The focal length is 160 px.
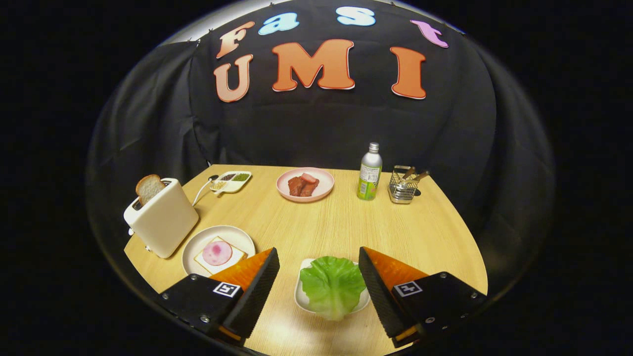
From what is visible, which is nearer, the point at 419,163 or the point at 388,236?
the point at 388,236

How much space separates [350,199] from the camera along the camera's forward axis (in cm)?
50.9

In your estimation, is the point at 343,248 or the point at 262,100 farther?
the point at 262,100

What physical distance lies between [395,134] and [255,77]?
73.9 centimetres

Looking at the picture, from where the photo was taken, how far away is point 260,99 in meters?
0.66

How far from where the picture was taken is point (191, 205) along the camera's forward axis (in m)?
0.36

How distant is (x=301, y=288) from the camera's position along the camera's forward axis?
243 mm

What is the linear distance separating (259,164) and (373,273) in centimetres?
93.3

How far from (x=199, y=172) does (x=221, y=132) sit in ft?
1.34

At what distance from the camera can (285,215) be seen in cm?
45.0

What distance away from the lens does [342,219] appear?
0.43 metres

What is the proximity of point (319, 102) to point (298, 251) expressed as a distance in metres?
0.65

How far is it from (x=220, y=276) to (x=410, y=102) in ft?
2.62

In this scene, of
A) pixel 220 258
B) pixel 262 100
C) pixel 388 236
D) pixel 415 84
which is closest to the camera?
pixel 220 258

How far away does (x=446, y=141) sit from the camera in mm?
584

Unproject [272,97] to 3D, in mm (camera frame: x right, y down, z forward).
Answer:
(-229, -474, 640)

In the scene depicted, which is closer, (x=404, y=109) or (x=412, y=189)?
(x=412, y=189)

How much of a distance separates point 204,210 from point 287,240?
0.33 m

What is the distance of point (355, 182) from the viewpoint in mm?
593

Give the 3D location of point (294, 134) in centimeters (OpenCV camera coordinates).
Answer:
(-12.7, -27.6, 74.3)

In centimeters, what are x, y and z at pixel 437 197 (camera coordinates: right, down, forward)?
(42.2, 5.2, 48.0)

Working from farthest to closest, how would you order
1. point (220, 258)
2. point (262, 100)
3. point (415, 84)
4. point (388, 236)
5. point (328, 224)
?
point (262, 100)
point (415, 84)
point (328, 224)
point (388, 236)
point (220, 258)

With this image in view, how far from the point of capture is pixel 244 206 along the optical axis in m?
0.48
